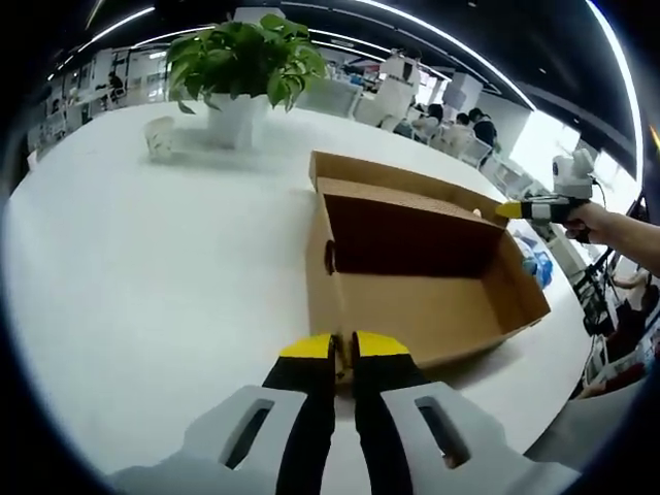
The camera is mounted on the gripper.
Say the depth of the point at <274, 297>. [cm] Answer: 20.7 cm
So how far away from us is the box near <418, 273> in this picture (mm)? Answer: 269 mm
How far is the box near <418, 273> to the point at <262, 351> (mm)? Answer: 205 mm
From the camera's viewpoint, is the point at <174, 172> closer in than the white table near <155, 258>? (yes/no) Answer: no
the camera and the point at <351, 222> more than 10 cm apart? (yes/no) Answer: yes
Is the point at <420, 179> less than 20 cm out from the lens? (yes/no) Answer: no
